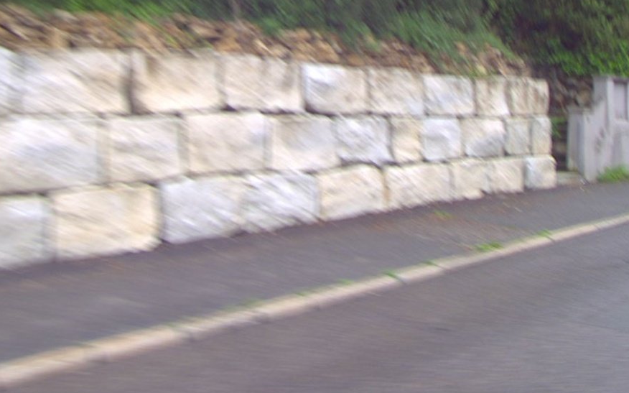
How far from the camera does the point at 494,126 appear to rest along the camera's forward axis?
12.4m

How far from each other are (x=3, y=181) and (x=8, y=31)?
168cm

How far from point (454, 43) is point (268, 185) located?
5.33 m

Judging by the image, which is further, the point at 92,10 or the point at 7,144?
the point at 92,10

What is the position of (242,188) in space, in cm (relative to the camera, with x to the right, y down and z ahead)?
(-85, -9, 832)

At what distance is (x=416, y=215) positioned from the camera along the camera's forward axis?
32.9 feet

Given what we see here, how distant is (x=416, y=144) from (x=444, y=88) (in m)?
1.24

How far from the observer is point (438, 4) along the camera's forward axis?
13.3 meters

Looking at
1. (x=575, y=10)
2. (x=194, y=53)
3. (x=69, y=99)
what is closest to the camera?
(x=69, y=99)

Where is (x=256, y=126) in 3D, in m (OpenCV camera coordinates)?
(-0.71, -0.82, 8.59)

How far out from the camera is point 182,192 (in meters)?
7.74

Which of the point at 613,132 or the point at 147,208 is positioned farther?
the point at 613,132

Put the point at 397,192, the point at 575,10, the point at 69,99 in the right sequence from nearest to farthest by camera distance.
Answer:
the point at 69,99
the point at 397,192
the point at 575,10

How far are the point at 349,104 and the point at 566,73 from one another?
9532 millimetres

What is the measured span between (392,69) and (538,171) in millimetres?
4106

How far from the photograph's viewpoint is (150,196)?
751 centimetres

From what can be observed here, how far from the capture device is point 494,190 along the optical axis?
1244 centimetres

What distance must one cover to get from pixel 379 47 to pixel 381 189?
2033 millimetres

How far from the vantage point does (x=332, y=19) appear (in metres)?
10.8

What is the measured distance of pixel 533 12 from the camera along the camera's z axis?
1901cm

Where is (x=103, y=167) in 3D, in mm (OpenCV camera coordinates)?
(-2137, -264, 7062)

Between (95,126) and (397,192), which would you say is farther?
(397,192)

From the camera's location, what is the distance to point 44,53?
660 cm
